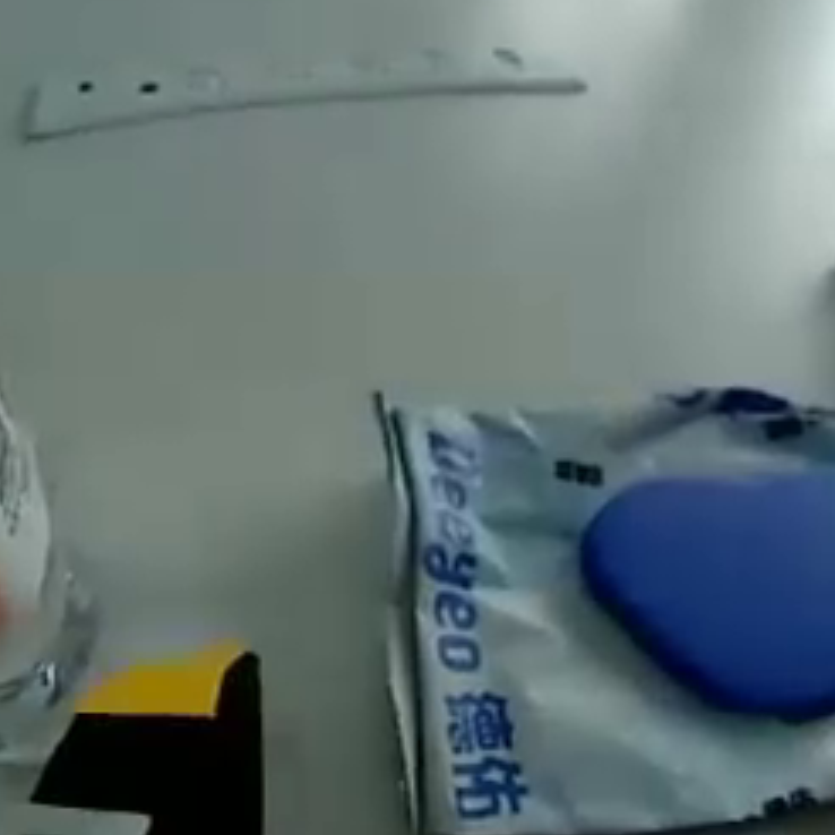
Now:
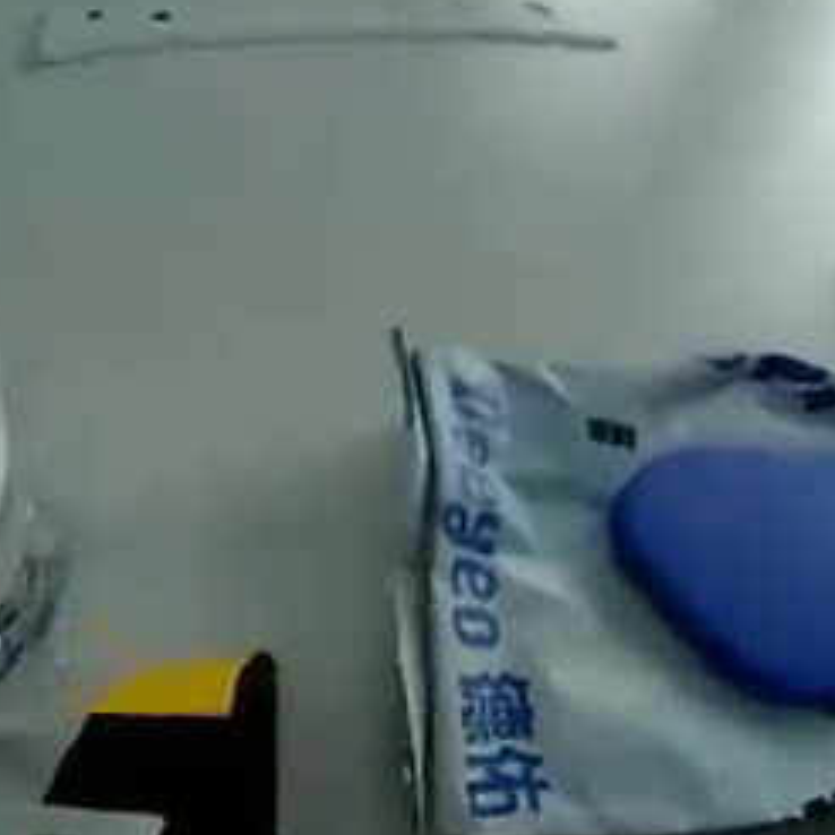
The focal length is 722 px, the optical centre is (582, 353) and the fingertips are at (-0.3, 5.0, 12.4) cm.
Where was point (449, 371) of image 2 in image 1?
[428, 426]
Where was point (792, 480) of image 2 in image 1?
[753, 506]
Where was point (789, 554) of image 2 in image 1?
[747, 576]
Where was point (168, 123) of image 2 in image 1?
[162, 194]
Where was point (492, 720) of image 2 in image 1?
[476, 733]
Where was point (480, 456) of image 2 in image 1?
[457, 501]
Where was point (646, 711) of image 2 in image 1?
[616, 723]
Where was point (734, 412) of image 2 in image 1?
[697, 445]
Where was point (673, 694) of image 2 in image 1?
[641, 707]
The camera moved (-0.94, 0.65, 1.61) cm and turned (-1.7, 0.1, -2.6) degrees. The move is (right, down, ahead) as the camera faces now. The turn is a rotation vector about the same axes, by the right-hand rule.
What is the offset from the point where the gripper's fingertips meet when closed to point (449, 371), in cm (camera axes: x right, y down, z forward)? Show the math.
Same point in image 1: (428, 426)
Lens distortion: small
Without the rotation = (428, 426) rotated by (1.7, -0.1, 2.6) degrees = (424, 397)
Parallax in y = 397 - 371 = 26 px
Pixels from centre = 397 - 353 = 44 px
Depth = (focal length * move down - pixels from centre * move ahead) / parallax = (722 * 0.65 - 44 * 1.61) / 26 = (469.3 - 70.84) / 26 = 398.46 / 26 = 15.3 cm
Right of the camera = (x - centre x) * depth / focal length = (449 - 582) * 15.3 / 722 = -2.8 cm
Down from the camera = (y - centre y) * depth / focal length = (371 - 353) * 15.3 / 722 = 0.4 cm
From the fingertips = (right, down, depth) - fingertips = (-2.8, 0.4, 15.3) - (-0.3, 5.0, 12.4) = (-2.5, -4.6, 2.9) cm
Between the fingers? no
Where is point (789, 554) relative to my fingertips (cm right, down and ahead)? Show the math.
Same point in image 1: (747, 576)
Lens distortion: too large to triangulate
Estimated depth ~ 16.2 cm
Right of the camera ~ 4.9 cm
Down from the camera ~ 4.8 cm
From the fingertips = (right, down, depth) - fingertips = (4.9, 4.8, 16.2) - (-0.3, 5.0, 12.4) = (5.2, -0.2, 3.8) cm
Between the fingers? no
